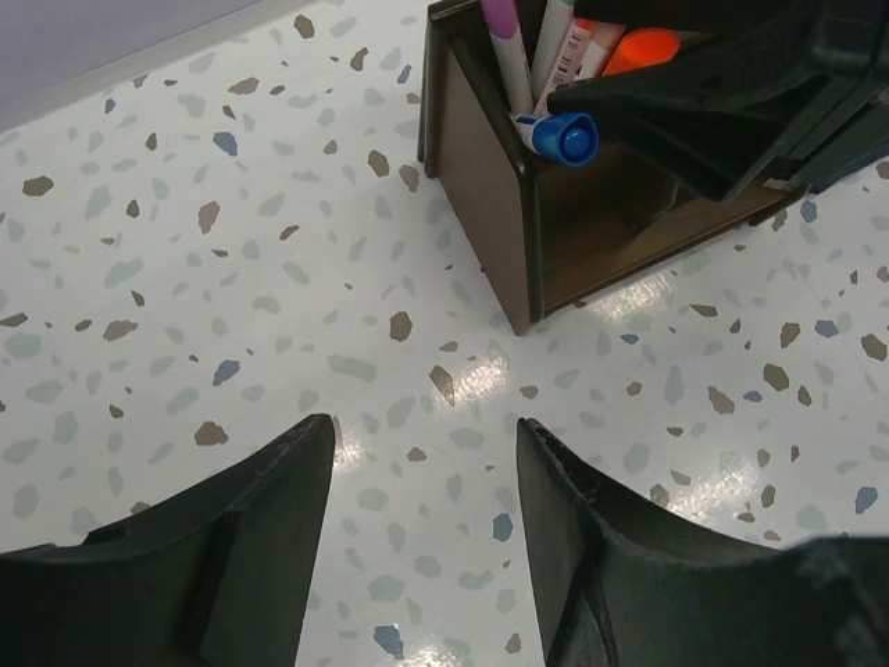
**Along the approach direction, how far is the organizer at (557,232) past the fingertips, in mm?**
Around 167mm forward.

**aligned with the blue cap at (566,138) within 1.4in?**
nope

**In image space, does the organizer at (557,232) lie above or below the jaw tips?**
The organizer at (557,232) appears above the jaw tips in the picture.

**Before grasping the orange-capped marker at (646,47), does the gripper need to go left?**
nope

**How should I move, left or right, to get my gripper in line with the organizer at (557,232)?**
It's right for the organizer at (557,232).

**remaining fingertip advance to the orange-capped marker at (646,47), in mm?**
142mm in the pointing direction.

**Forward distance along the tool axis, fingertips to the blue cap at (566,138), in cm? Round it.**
9cm from the fingertips.

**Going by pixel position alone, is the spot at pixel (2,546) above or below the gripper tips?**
In the 2D image, the spot at pixel (2,546) is below the gripper tips.

